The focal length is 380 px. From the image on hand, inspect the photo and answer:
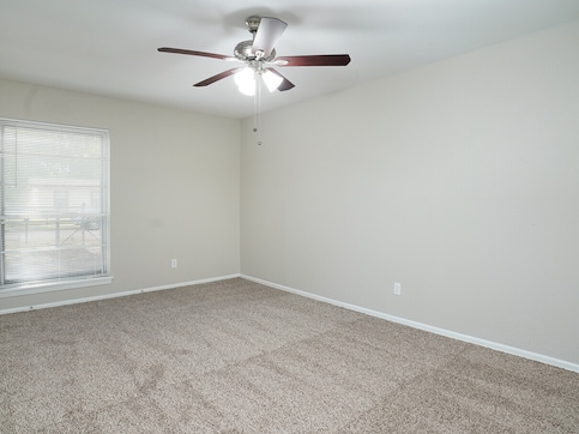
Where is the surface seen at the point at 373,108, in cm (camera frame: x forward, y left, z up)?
(399, -89, 115)

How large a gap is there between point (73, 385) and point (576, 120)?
12.8 feet

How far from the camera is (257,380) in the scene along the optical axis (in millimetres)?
2646

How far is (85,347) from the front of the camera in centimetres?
322

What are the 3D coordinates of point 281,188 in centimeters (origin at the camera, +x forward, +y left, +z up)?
(520, 11, 39)

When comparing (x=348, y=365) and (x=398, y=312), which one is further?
(x=398, y=312)

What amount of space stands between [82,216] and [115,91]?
153 cm

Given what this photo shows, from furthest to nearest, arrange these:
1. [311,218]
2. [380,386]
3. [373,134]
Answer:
[311,218], [373,134], [380,386]

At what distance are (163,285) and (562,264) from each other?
4.46 metres

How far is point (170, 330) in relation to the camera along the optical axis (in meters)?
3.63

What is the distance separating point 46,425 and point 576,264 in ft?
11.5

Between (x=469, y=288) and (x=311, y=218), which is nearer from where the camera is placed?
(x=469, y=288)

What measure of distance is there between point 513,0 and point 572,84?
2.63ft

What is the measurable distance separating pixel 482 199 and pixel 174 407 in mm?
2774

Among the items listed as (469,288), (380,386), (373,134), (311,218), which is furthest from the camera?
(311,218)

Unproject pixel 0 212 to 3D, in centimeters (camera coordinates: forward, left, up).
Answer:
(406, 306, 5)

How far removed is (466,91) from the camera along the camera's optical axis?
325 cm

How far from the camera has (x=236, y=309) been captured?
14.1 ft

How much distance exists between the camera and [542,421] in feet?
7.12

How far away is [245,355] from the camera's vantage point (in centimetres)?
306

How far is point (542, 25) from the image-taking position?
2.71 metres

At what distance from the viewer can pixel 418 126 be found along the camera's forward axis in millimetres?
3609
